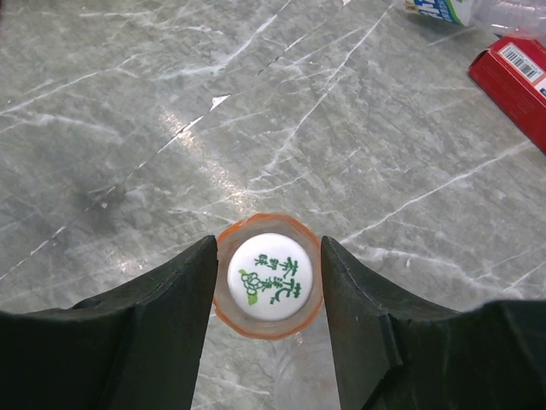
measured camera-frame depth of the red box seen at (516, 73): 0.329 m
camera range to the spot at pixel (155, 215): 0.342 m
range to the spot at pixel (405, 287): 0.329 m
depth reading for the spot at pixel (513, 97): 0.342 m
